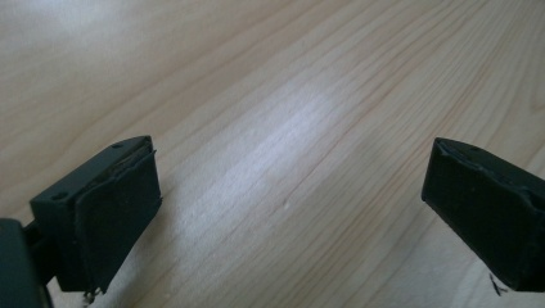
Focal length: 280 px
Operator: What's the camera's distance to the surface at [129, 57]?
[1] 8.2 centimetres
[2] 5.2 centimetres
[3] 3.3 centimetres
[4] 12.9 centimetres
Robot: 4
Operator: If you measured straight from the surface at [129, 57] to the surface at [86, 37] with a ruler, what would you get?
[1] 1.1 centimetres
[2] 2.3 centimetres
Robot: 2
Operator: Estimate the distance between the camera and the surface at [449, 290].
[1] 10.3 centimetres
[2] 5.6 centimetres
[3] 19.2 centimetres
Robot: 1
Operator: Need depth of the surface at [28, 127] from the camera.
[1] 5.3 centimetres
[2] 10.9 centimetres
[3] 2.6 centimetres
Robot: 2
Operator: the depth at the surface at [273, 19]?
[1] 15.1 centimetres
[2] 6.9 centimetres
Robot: 1
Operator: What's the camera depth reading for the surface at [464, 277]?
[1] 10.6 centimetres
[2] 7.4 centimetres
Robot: 1
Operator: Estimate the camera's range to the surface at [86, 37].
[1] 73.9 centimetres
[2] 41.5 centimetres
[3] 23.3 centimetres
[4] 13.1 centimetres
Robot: 4
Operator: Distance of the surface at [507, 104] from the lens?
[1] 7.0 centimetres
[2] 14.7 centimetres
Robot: 2
